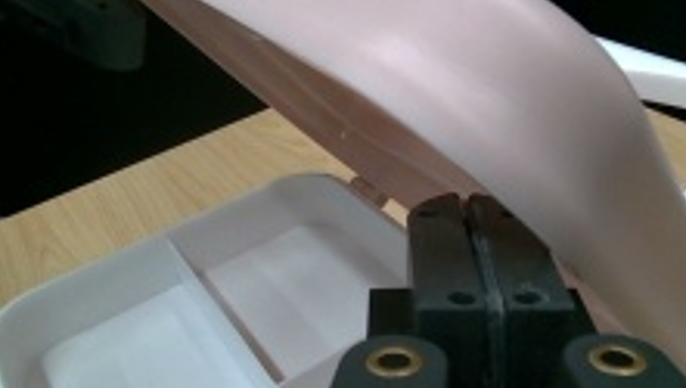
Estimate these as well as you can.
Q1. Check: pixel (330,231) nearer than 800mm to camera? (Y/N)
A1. Y

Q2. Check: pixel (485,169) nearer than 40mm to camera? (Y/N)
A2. N

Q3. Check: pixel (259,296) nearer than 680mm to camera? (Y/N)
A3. Y

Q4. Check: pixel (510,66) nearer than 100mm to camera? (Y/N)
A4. Y

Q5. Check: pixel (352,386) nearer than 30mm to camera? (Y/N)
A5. N

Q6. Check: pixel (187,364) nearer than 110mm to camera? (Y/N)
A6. N

